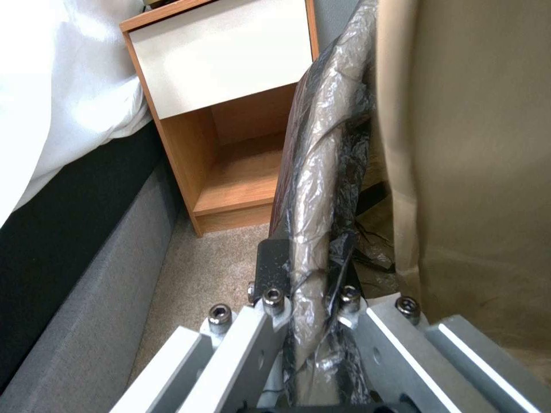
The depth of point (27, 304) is 38.5 centimetres.
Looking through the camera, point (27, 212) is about 38.7 centimetres away.
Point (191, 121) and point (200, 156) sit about 7.9 centimetres from each other.
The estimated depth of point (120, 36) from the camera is 58.7 centimetres.
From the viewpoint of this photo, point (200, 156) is 81.0 centimetres away.
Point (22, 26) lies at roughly 32.2 centimetres from the camera.
